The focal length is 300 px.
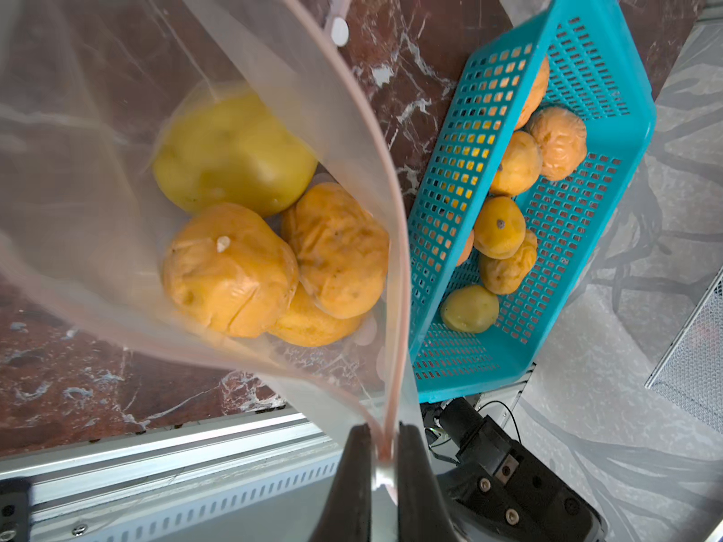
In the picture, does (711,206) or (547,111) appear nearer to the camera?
(547,111)

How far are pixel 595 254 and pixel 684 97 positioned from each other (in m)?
0.312

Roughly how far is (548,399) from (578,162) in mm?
559

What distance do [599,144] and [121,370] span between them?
550 mm

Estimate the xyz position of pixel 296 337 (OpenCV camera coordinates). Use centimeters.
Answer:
(-4.6, 4.5, 22.6)

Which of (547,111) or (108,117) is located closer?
(108,117)

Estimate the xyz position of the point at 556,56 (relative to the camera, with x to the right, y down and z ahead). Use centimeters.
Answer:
(18.3, -18.9, 26.9)

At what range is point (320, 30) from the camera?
21.6 centimetres

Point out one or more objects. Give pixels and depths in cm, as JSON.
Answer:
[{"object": "bag", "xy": [95, 141], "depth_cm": 19.5}]

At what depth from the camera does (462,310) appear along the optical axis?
0.399 meters

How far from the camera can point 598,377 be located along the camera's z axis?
60.9 centimetres

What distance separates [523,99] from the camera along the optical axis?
0.207 meters

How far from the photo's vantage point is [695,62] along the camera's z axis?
522 mm

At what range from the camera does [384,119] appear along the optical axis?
0.276m

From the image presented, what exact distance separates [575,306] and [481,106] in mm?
597

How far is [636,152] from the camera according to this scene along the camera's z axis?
0.336 m

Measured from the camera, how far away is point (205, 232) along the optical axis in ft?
0.541
